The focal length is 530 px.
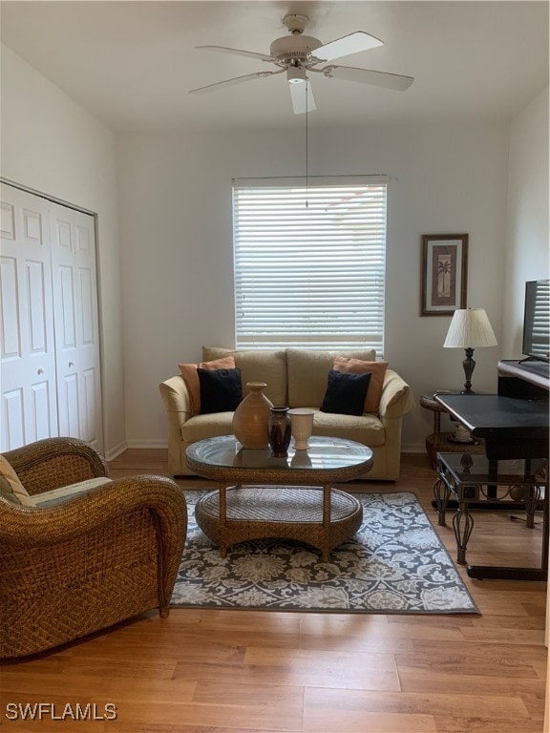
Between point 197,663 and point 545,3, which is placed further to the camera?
point 545,3

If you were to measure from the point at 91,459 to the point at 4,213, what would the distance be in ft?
5.30

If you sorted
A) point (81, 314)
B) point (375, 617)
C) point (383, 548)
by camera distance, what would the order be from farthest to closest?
point (81, 314), point (383, 548), point (375, 617)

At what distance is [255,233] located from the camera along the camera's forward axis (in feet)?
15.5

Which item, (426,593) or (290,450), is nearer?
(426,593)

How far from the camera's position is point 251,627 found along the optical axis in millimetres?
2195

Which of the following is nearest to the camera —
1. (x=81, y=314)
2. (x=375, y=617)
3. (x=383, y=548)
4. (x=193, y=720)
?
(x=193, y=720)

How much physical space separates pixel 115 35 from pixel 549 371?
2865mm

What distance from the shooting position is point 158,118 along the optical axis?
4.29 metres

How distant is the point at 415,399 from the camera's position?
4.69 meters

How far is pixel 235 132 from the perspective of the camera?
4.59 metres

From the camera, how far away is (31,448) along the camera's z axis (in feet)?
8.00

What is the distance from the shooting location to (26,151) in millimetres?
3291

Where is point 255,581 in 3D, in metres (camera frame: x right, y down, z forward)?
(-0.09, 1.04, 2.54)

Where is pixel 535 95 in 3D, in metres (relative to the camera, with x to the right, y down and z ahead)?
(1.90, -1.98, 3.85)

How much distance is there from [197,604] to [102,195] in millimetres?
3447

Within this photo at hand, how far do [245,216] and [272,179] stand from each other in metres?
0.39

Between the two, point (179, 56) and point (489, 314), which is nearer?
point (179, 56)

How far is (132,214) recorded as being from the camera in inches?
187

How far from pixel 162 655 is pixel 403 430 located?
3.14 meters

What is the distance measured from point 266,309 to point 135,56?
2246 millimetres

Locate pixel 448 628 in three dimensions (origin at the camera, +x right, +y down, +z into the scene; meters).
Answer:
(0.72, 1.09, 2.19)

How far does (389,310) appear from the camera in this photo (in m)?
4.65
